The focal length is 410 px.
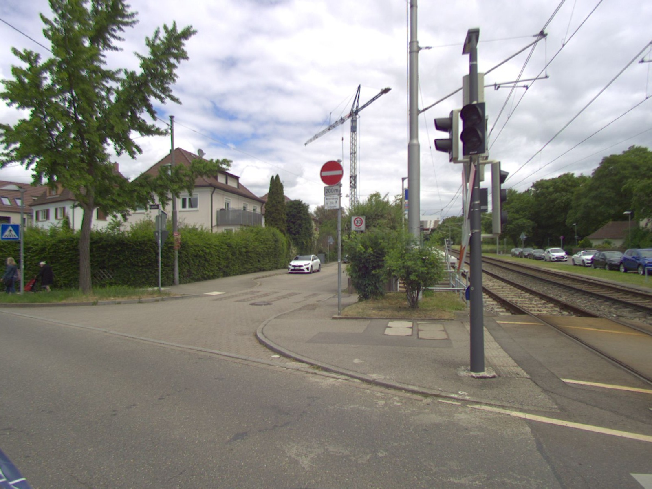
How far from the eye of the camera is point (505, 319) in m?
8.60

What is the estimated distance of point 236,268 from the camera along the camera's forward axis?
26.7 m

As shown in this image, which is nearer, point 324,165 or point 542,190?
point 324,165

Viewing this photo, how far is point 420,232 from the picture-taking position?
38.6 feet

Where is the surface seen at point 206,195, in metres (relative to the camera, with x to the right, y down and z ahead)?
(-10.32, -4.10, 34.66)

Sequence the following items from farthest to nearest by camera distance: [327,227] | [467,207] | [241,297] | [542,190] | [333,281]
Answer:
[542,190] > [327,227] > [333,281] > [241,297] > [467,207]

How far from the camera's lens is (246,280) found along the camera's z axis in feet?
75.8

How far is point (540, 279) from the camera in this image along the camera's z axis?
65.9 feet

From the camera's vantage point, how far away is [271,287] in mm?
20500

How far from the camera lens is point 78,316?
36.4ft

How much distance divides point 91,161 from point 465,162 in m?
13.4

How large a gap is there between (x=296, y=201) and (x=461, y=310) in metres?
33.8

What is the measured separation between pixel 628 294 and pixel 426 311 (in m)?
9.36

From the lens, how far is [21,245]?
18147mm

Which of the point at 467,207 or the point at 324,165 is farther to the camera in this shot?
the point at 324,165

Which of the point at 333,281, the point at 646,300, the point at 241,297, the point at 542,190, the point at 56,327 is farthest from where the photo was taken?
the point at 542,190

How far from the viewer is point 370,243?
38.2 ft

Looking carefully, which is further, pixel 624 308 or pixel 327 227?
pixel 327 227

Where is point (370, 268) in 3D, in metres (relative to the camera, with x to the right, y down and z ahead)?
(1.24, 0.65, 11.53)

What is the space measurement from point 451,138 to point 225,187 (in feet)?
117

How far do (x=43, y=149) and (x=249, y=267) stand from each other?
17.1 m

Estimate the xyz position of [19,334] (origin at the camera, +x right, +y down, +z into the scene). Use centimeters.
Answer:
(-633, 180, 812)

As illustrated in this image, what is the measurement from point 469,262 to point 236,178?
130 feet
